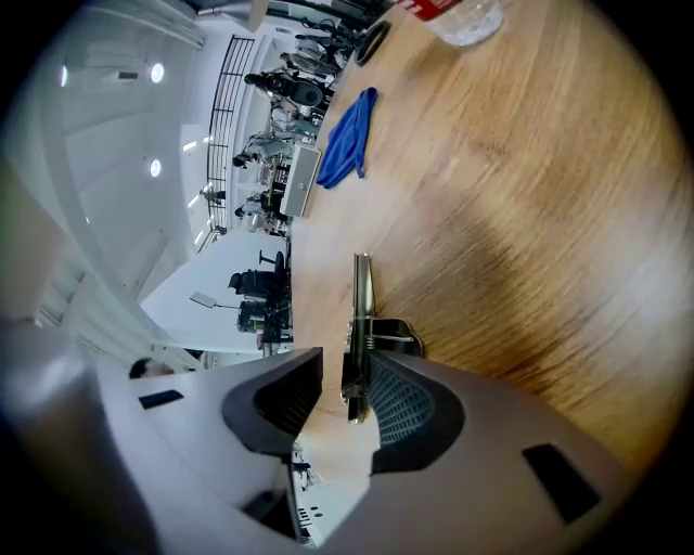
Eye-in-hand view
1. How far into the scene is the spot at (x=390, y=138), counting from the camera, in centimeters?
About 14.0 centimeters from the camera.
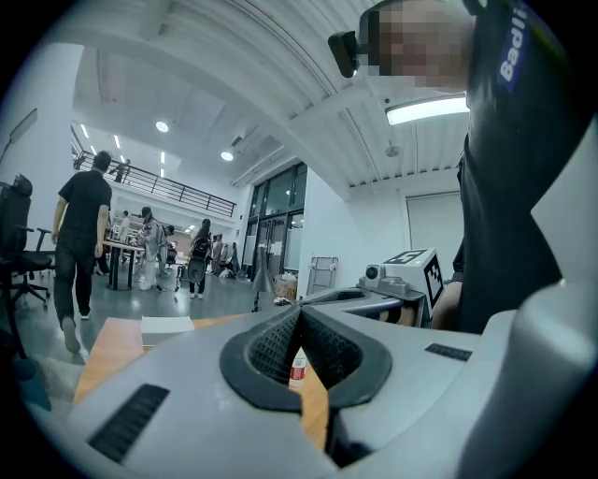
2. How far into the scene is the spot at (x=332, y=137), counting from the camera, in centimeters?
About 163.0 centimeters from the camera.
